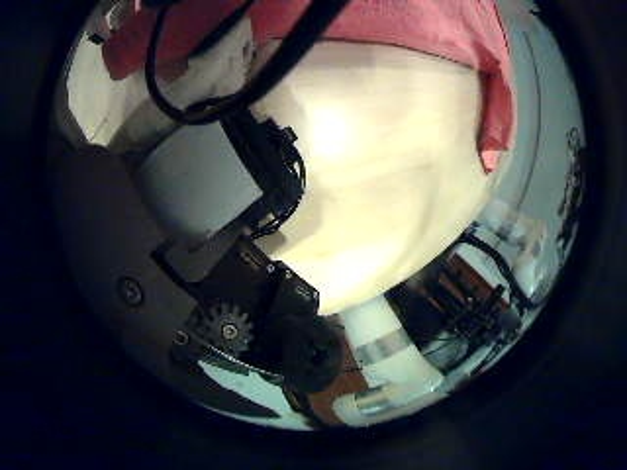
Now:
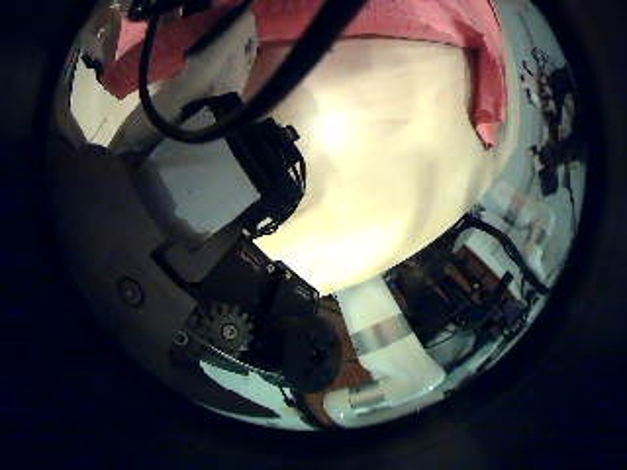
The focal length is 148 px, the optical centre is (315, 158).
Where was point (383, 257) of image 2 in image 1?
[383, 269]
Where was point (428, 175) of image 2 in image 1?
[430, 194]
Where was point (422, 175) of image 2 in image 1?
[425, 194]
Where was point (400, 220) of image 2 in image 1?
[402, 236]
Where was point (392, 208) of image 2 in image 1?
[396, 227]
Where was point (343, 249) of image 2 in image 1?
[348, 266]
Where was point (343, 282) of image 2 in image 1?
[346, 298]
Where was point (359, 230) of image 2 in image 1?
[364, 248]
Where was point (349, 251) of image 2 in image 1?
[353, 267]
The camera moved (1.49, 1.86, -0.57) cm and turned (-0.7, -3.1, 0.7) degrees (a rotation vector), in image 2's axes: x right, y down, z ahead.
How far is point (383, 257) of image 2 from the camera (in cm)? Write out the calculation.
In image 1: (383, 269)
Lens distortion: too large to triangulate
Depth by eye: about 17.2 cm
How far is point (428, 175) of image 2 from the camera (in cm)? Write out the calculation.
In image 1: (430, 194)
Lens distortion: too large to triangulate
Depth by eye: about 13.7 cm
